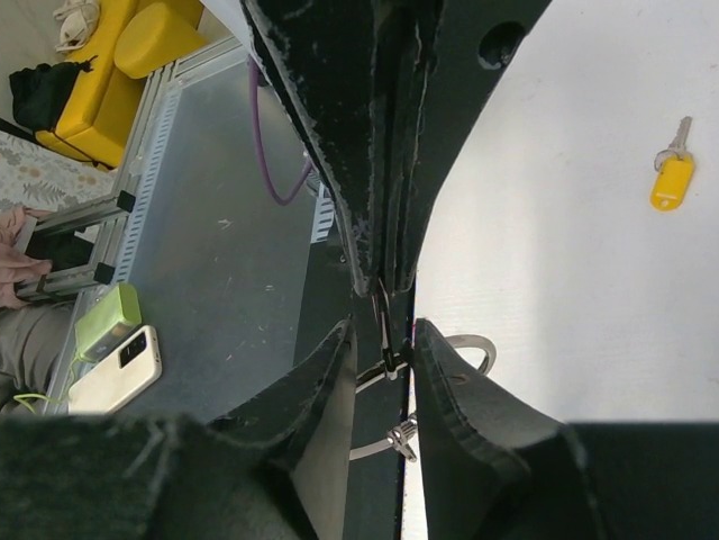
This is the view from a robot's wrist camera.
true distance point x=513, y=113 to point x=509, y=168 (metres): 0.064
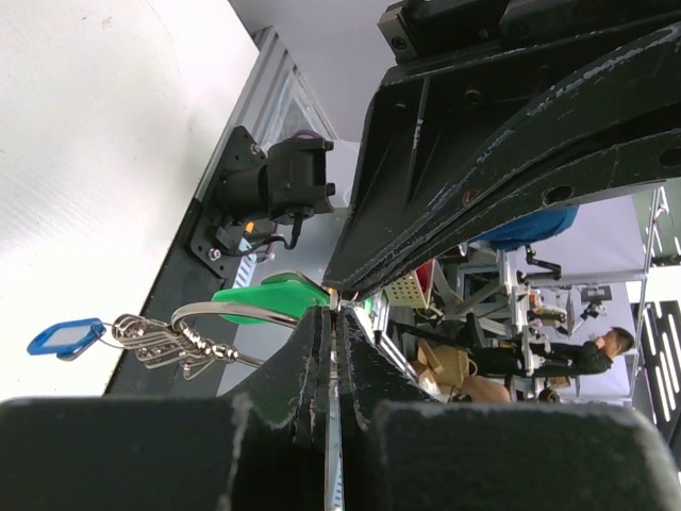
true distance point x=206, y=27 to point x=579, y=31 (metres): 0.524
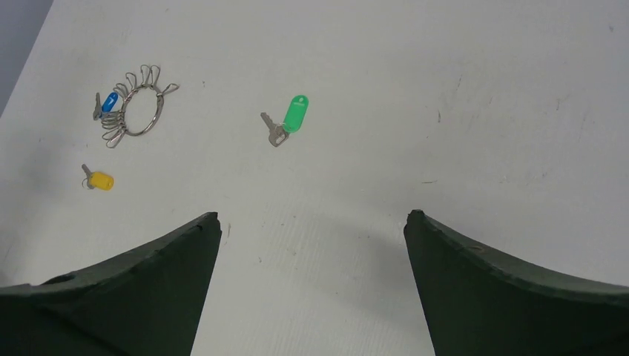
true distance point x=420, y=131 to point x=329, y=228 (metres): 0.137
